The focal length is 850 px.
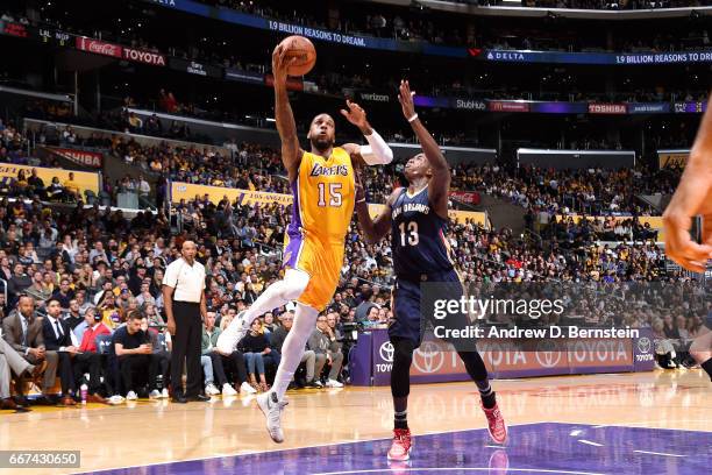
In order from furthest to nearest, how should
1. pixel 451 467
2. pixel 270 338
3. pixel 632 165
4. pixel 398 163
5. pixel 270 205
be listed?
pixel 632 165 → pixel 398 163 → pixel 270 205 → pixel 270 338 → pixel 451 467

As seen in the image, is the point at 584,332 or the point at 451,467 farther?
the point at 584,332

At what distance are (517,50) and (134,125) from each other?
20966 mm

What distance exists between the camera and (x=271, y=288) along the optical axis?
6.71 m

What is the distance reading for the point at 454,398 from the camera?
39.8ft

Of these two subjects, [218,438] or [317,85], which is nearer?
[218,438]

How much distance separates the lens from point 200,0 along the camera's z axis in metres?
34.2

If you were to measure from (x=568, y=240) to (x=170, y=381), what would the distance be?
894 inches

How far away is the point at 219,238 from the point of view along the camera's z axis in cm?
2106

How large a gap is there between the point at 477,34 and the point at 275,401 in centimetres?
4083

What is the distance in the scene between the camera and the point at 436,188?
21.6 feet

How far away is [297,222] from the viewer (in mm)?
6934

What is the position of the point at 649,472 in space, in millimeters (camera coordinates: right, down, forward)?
(1970, 1572, 5727)

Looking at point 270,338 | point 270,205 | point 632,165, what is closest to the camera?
point 270,338

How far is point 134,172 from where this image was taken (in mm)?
25062

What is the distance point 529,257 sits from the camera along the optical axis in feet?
95.3

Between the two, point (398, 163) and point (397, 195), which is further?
point (398, 163)

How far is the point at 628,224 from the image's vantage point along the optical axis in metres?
34.6

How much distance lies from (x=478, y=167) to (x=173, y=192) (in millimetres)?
19919

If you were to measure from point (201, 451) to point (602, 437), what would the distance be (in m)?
3.45

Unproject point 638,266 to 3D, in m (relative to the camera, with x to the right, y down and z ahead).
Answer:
(9.83, 0.99, 29.77)

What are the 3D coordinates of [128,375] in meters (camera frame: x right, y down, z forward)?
(-3.23, 1.96, 12.12)

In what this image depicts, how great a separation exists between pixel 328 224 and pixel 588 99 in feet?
132
